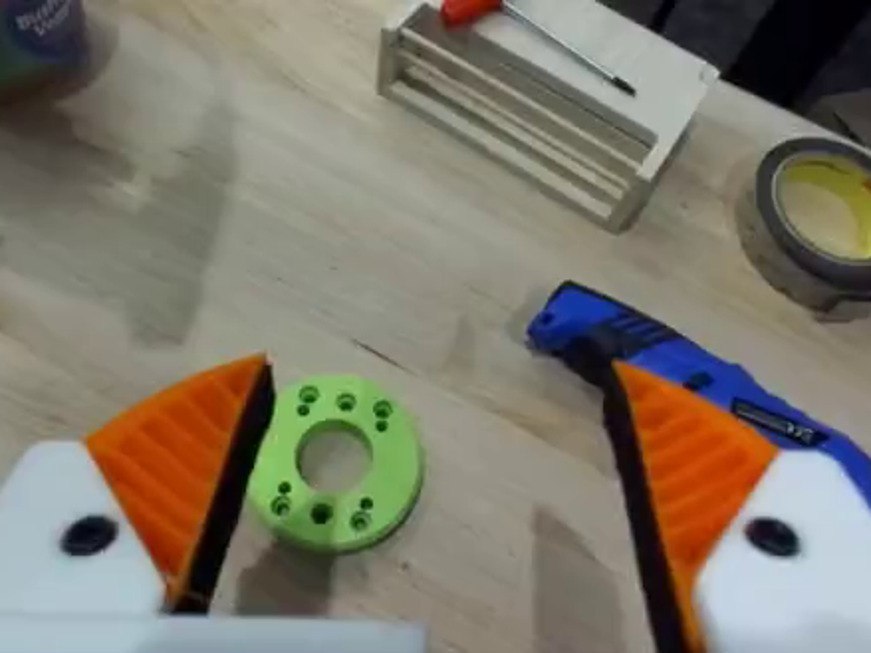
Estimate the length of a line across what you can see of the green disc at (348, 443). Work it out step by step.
Real size ≈ 8.5 cm
Edge pixels: (312, 549), (369, 384)
Size in the image = √((369 - 312)² + (549 - 384)²) = 175 px
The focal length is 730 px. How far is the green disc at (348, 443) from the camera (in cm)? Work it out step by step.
Depth = focal length · real size / size in the image = 730 · 8.5 / 175 = 35.5 cm
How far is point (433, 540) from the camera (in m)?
0.363
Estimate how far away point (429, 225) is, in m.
0.440
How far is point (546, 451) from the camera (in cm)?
39.0
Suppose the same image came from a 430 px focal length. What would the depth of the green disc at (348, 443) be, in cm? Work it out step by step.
Depth = focal length · real size / size in the image = 430 · 8.5 / 175 = 20.9 cm
